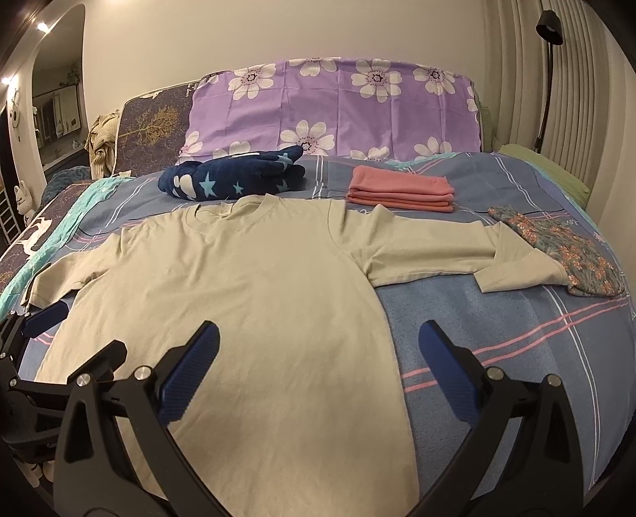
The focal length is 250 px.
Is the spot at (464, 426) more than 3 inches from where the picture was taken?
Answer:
Yes
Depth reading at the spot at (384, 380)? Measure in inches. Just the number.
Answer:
7.0
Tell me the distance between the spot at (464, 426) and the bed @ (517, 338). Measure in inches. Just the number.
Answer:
4.5
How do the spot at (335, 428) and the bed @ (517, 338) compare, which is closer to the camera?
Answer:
spot at (335, 428)
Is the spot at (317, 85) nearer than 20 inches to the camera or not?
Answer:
No
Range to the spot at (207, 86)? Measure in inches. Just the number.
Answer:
36.4
